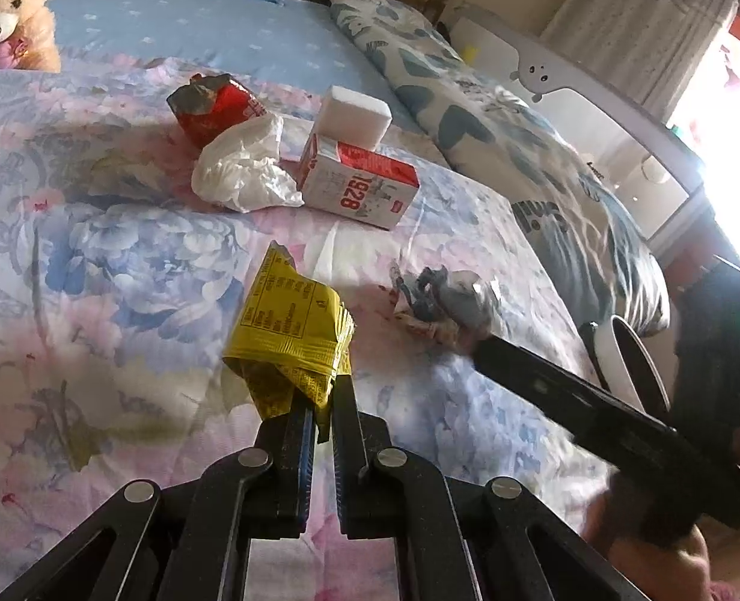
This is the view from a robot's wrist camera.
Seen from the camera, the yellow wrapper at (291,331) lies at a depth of eleven centimetres.
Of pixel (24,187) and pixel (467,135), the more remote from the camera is pixel (467,135).
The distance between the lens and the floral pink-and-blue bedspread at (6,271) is twelve centimetres.
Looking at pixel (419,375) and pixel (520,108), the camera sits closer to pixel (419,375).
